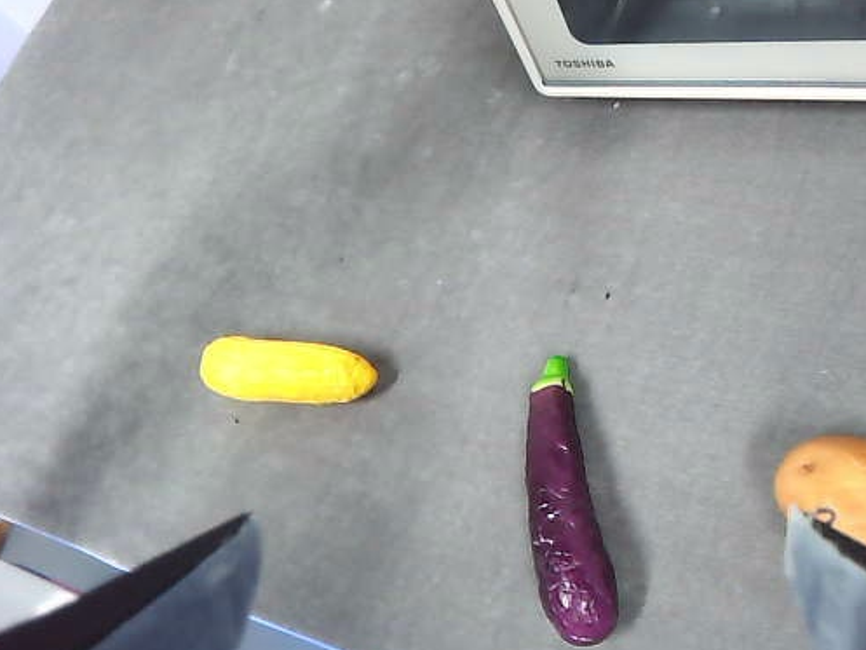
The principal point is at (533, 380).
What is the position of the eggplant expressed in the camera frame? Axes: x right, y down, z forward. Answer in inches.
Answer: 0.8, 3.8, 15.5
